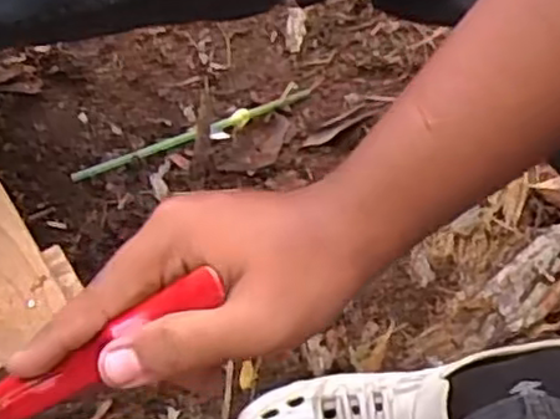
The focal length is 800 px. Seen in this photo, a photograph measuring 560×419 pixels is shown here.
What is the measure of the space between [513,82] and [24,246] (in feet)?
1.158

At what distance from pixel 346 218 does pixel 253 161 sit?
405 mm

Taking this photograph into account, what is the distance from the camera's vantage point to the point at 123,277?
32.4cm

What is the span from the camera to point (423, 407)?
53.6cm

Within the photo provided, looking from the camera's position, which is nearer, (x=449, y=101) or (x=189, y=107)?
(x=449, y=101)

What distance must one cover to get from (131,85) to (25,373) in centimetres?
44.4

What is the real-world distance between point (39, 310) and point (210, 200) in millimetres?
234

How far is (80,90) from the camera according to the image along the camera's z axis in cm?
72.0

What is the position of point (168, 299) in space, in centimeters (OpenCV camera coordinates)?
(-4.4, 3.6, 32.1)

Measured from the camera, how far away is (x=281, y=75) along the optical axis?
2.501 ft

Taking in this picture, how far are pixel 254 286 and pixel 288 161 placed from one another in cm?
41.5

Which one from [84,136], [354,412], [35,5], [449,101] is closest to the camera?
[449,101]

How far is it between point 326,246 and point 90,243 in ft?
1.313

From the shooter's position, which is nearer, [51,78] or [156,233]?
[156,233]

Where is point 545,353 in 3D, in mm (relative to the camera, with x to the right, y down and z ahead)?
(184, 100, 567)

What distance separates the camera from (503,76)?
298 mm

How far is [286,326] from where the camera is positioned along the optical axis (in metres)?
0.318

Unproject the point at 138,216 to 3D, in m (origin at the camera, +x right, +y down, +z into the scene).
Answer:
(-0.121, 0.006, 0.687)

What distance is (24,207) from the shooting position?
68.3cm

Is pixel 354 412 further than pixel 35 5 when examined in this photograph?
Yes

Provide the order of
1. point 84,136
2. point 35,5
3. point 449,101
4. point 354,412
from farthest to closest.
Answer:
point 84,136
point 354,412
point 35,5
point 449,101

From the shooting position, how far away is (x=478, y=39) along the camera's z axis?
0.307m

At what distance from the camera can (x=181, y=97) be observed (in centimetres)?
74.0
